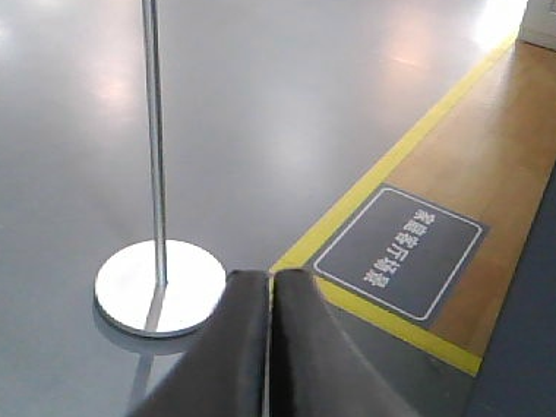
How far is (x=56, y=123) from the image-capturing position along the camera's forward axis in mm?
2085

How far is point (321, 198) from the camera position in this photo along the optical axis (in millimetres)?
1898

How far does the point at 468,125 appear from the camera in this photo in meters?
2.30

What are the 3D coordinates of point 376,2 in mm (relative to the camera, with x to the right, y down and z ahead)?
(438, -912, 3130)

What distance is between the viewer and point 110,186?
186.3 centimetres

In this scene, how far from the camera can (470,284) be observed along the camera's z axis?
168.1 cm

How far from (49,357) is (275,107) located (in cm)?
114.0

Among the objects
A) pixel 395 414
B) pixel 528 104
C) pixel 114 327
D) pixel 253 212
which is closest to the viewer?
pixel 395 414

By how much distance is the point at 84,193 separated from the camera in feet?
6.01

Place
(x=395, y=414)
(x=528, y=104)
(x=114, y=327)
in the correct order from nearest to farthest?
1. (x=395, y=414)
2. (x=114, y=327)
3. (x=528, y=104)

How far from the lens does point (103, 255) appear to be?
165.3 centimetres

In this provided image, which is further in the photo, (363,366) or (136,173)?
(136,173)

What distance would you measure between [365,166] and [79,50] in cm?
112.6

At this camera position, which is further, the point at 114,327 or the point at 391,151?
the point at 391,151

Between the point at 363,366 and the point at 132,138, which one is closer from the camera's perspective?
the point at 363,366

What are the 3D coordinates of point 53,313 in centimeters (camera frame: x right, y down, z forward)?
(-45.6, 21.3, 149.9)

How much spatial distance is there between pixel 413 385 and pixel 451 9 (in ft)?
7.03

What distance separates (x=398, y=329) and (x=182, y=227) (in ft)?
1.86

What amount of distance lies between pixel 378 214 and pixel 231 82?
0.79 m

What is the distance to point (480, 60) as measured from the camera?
2.71 m

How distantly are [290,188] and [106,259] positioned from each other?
53.3cm

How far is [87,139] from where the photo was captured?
203.6 centimetres

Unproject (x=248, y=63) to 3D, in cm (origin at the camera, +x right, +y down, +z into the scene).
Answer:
(-10.5, -51.3, 252.0)
